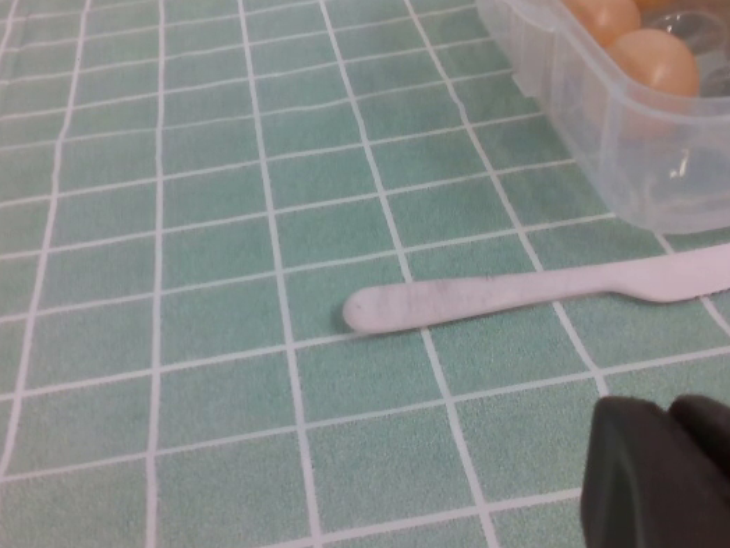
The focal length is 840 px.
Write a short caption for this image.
A pale knife lies beside a clear plastic container on a green checked tablecloth.
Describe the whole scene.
A green surface with a white grid pattern fills most of the view, and a pale knife lies across it toward the right. Above the knife is a translucent plastic container with smooth, round, orange-brown items inside. Dark gripper fingers show in the lower right corner.
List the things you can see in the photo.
There is a pale knife, a clear plastic container holding round orange-brown items, a green cloth with a white grid, and part of a dark gripper.
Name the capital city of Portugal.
Lisbon
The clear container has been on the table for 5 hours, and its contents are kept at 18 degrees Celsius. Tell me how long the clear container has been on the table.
The clear container has been on the table for 5 hours.
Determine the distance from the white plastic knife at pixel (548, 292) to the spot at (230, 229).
around 5.4 inches
